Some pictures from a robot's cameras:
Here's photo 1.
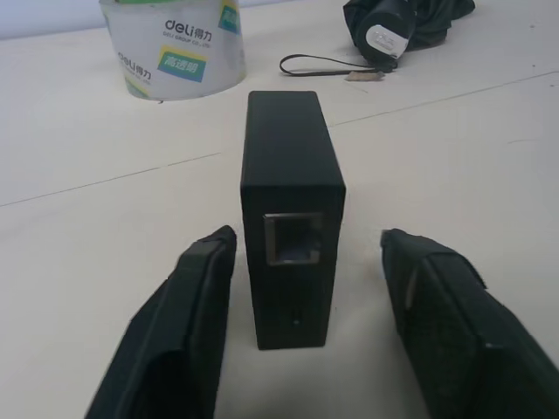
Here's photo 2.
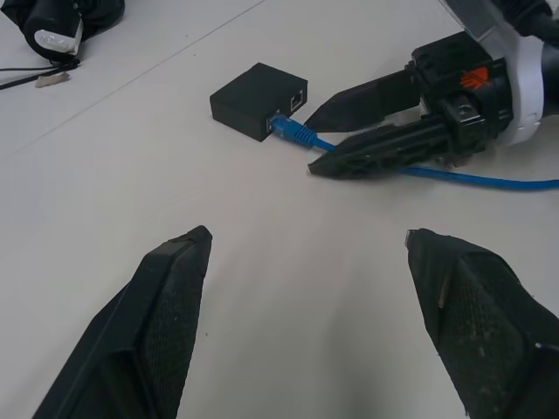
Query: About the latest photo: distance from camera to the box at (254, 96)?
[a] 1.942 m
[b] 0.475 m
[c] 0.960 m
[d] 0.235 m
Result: d
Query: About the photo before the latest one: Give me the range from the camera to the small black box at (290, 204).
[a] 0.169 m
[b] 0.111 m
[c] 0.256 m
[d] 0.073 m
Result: d
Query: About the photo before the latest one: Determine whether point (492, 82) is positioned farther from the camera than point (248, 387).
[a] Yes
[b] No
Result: a
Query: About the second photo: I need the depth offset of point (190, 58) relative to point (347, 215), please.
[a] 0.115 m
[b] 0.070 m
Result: a
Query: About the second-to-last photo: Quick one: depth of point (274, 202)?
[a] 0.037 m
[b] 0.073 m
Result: b
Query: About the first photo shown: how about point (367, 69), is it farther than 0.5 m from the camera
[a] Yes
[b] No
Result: b
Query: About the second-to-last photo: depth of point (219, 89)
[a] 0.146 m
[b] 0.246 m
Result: b
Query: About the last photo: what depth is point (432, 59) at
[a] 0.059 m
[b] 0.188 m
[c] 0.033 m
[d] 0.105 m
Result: b
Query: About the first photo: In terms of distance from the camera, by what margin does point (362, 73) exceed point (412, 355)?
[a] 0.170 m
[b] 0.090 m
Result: a
